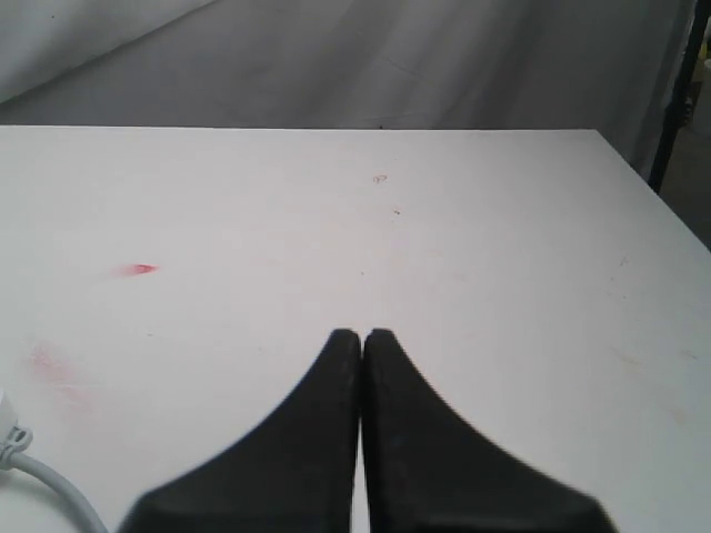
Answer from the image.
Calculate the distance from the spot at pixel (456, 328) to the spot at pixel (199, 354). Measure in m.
0.176 meters

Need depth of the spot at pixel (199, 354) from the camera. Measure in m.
0.359 meters

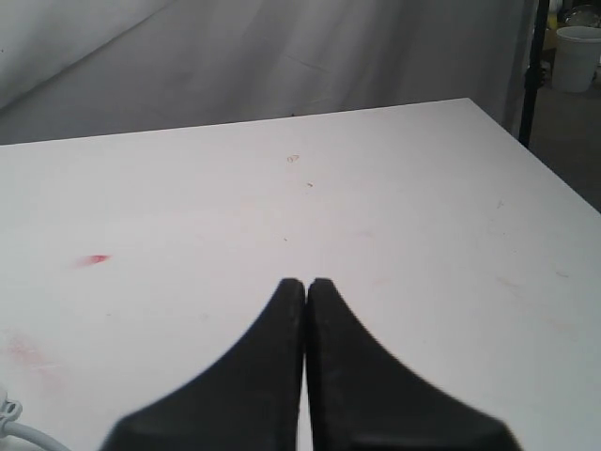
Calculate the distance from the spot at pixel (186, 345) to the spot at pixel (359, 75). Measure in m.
0.741 meters

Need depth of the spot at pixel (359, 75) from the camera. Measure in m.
0.950 meters

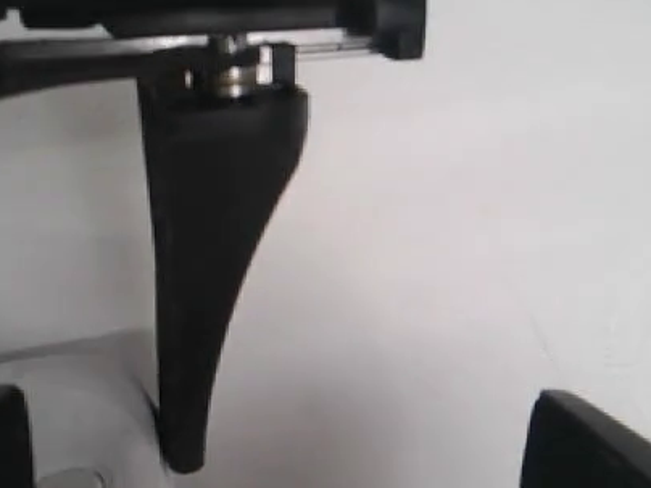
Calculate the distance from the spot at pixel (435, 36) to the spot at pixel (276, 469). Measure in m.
0.127 meters

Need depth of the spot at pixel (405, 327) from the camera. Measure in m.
0.185 meters

